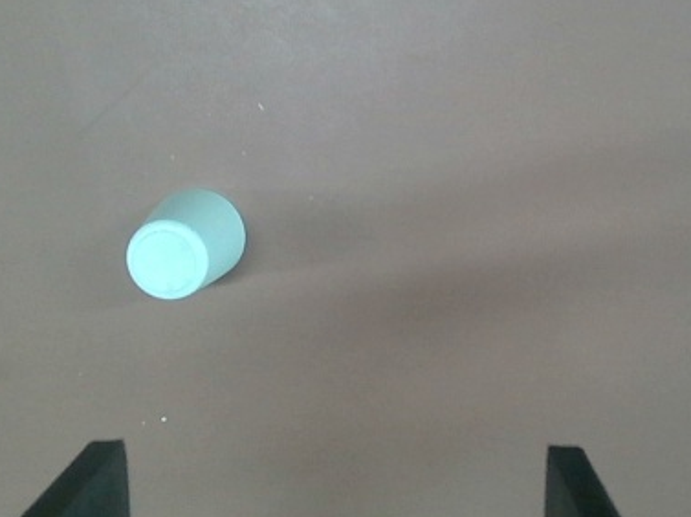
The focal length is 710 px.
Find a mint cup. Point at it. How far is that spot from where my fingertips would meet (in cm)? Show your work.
Where the fingertips would meet: at (344, 462), depth ≈ 16.4 cm
Mint cup: at (189, 242), depth ≈ 47.8 cm
Ahead = object depth − fingertip depth = 47.8 − 16.4 = 31.4 cm
Right of the fingertips ≈ -12.5 cm
Down from the fingertips ≈ -3.4 cm
Total distance = √(ahead² + right² + down²) = √(31.4² + (-12.5)² + (-3.4)²) = 34.0 cm
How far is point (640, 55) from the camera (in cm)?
54.2
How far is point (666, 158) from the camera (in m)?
0.556
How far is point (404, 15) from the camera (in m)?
0.536
